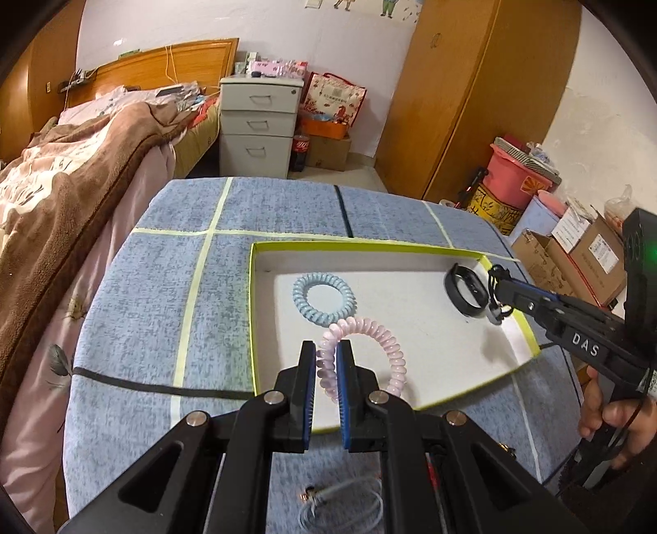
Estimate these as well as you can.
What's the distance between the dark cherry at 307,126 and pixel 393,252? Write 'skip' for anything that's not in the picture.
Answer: skip
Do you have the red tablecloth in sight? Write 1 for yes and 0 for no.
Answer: 0
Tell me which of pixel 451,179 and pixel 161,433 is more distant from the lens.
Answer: pixel 451,179
